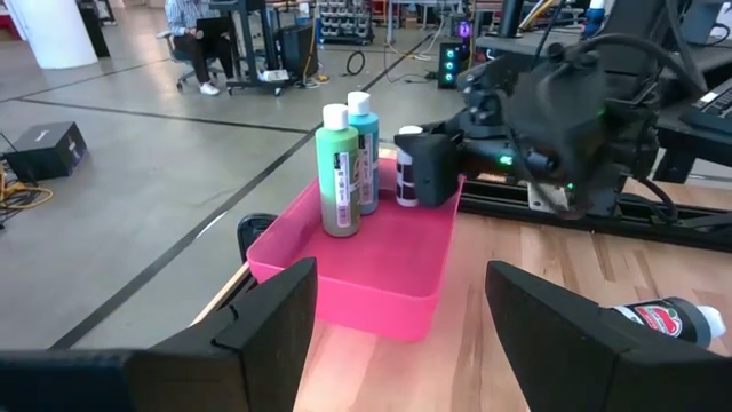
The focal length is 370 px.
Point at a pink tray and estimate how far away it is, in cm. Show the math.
Pixel: (366, 269)
Endpoints: (269, 224), (446, 261)
Size in the image = √((446 − 269)² + (261 − 224)²) = 181 px
Real size ≈ 20.7 cm
Distance from the camera = focal length × real size ÷ size in the image = 370 × 20.7 ÷ 181 = 42.3 cm
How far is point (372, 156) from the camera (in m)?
0.480
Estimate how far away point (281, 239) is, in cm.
41.1
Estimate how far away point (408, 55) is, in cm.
516.6
